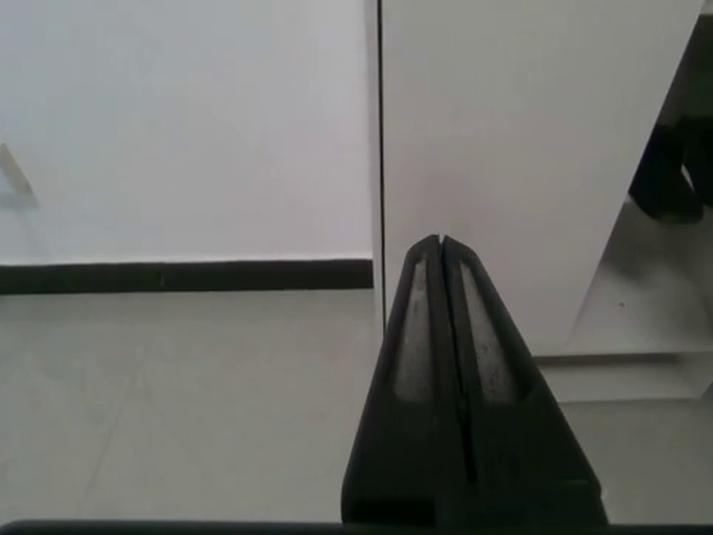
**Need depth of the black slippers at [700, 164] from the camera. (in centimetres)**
63.3

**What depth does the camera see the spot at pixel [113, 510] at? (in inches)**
29.1

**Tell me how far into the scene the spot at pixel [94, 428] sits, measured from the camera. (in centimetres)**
86.2

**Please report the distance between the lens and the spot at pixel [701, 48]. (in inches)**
27.2

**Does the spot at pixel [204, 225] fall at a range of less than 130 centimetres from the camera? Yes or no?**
Yes

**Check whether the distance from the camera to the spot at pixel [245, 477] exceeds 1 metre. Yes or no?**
No

